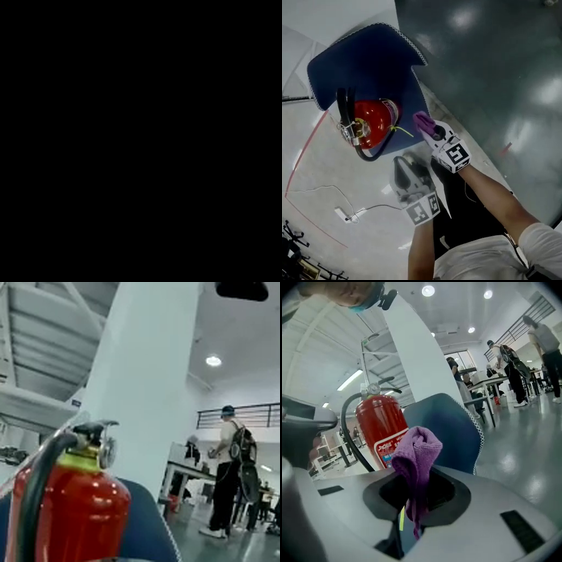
distance camera to the point at column 2, row 498:
30.8 cm
camera-to-point at column 109, row 354 distance:
56.5 cm
deeper of the extinguisher seen at column 72, row 514 and the point at column 127, row 383:
the point at column 127, row 383
true distance the point at column 88, row 338 to the extinguisher seen at column 72, row 514:
99.2 cm
farther of the point at column 56, row 502 and the point at column 275, row 359:
the point at column 275, row 359
the point at column 88, row 338 depth (from camera):
97.0 cm
